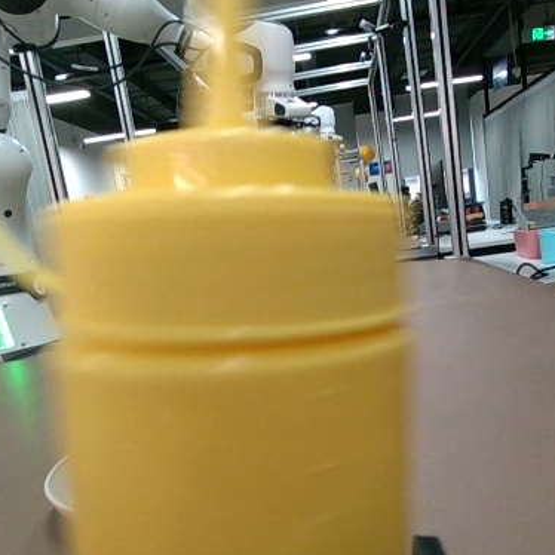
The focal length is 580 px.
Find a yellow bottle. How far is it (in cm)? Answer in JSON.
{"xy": [232, 420], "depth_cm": 8.3}
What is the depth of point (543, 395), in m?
0.462
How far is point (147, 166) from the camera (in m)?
0.088
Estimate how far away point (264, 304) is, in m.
0.082
